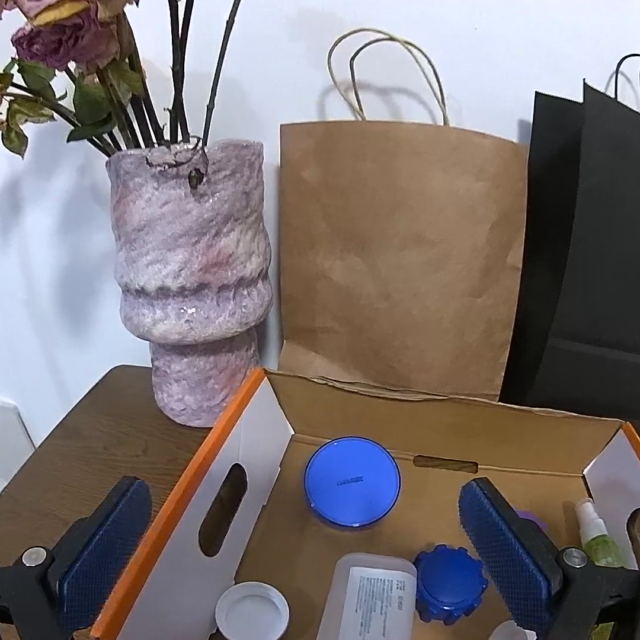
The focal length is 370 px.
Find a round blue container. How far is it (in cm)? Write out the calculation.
Pixel: (352, 482)
Endpoints: (303, 482), (400, 482)
Apparent span = 400 - 303 = 97 px
Actual span ~ 6.5 cm
Distance from the camera = focal length * actual span / apparent span = 370 * 6.5 / 97 = 24.8 cm
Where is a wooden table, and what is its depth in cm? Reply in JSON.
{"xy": [82, 464], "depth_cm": 27.0}
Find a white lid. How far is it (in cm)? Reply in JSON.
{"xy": [252, 614], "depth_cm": 16.7}
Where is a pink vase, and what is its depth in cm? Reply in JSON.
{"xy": [191, 275], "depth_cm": 23.0}
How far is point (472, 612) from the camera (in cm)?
17.1
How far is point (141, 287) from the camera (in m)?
0.233
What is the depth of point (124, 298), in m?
0.257
